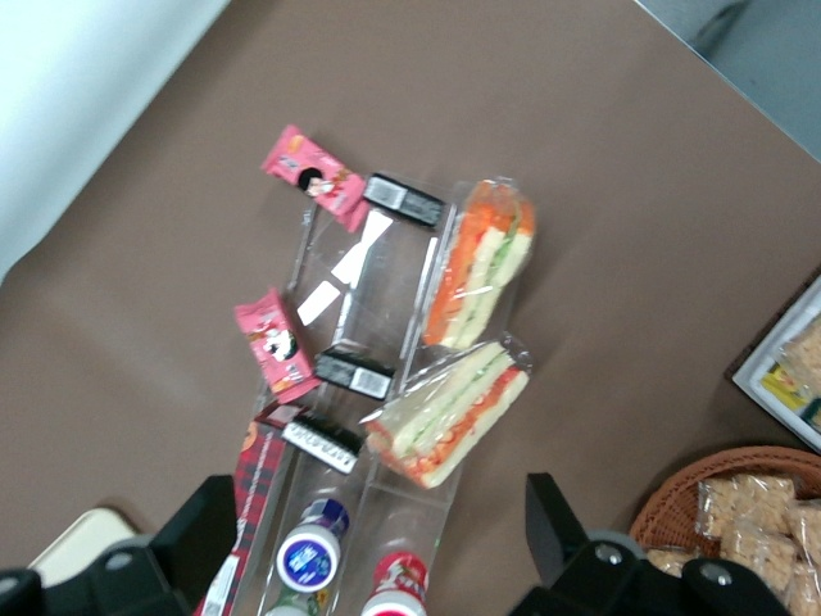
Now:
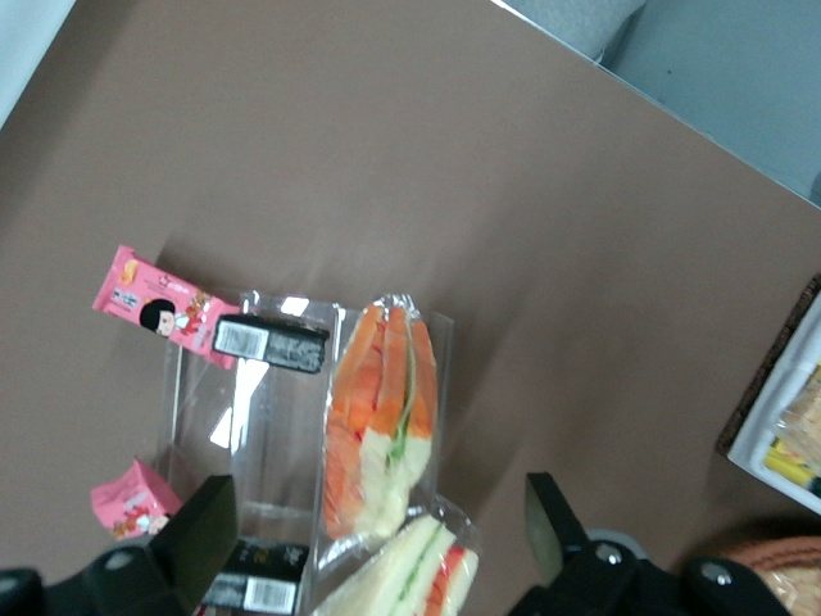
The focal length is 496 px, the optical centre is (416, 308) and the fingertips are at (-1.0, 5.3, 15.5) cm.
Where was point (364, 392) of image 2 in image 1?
[487, 210]
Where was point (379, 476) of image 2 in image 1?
[483, 273]
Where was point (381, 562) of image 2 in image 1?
[461, 361]
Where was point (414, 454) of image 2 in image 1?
[519, 245]
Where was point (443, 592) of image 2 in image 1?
[501, 388]
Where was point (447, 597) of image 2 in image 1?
[504, 392]
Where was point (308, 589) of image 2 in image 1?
[396, 385]
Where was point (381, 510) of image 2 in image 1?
[472, 316]
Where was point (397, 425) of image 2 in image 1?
[509, 227]
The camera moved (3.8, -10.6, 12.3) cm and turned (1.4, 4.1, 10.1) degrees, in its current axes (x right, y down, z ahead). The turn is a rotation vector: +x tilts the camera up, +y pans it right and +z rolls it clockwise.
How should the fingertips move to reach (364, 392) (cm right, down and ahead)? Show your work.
Match in image 1: (487, 210)
Lens distortion: small
With the camera's turn undone = (487, 210) rotated by (-1.4, -4.1, -10.1) degrees = (434, 215)
Disparity in y = 215 − 392 = -177 px
Pixels from centre = 215 − 308 = -93 px
Depth = (focal length × move down − pixels from centre × move ahead) / disparity = (496 × (-10.6) − (-93) × 12.3) / (-177) = (-5257.6 − (-1143.9)) / (-177) = -4113.7 / (-177) = 23.2 cm
Right of the camera = (x − centre x) × depth / focal length = (364 − 416) × 23.2 / 496 = -2.4 cm
Down from the camera = (y − centre y) × depth / focal length = (392 − 308) × 23.2 / 496 = 3.9 cm
From the fingertips = (right, down, depth) − fingertips = (-2.4, 3.9, 23.2) − (-1.0, 5.3, 15.5) = (-1.4, -1.4, 7.7) cm
Would the fingertips close on that exact spot? no
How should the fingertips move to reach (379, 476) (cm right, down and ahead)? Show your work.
Match in image 1: (483, 273)
Lens distortion: small
With the camera's turn undone = (483, 273) rotated by (-1.4, -4.1, -10.1) degrees = (441, 277)
Disparity in y = 277 − 476 = -199 px
Pixels from centre = 277 − 308 = -31 px
Depth = (focal length × move down − pixels from centre × move ahead) / disparity = (496 × (-10.6) − (-31) × 12.3) / (-199) = (-5257.6 − (-381.3)) / (-199) = -4876.3 / (-199) = 24.5 cm
Right of the camera = (x − centre x) × depth / focal length = (379 − 416) × 24.5 / 496 = -1.8 cm
Down from the camera = (y − centre y) × depth / focal length = (476 − 308) × 24.5 / 496 = 8.3 cm
From the fingertips = (right, down, depth) − fingertips = (-1.8, 8.3, 24.5) − (-1.0, 5.3, 15.5) = (-0.8, 3.0, 9.0) cm
Would the fingertips close on that exact spot? no
